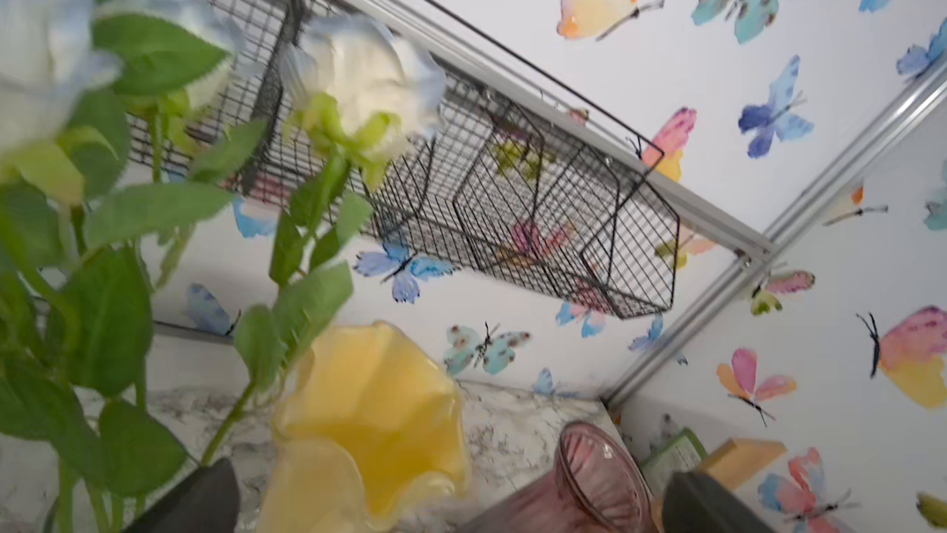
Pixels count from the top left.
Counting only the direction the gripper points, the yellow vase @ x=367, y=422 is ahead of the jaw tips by 0.193 m.
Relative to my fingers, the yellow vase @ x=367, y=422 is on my left.
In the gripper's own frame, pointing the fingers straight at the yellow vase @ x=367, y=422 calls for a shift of 0.063 m left and 0.198 m down.
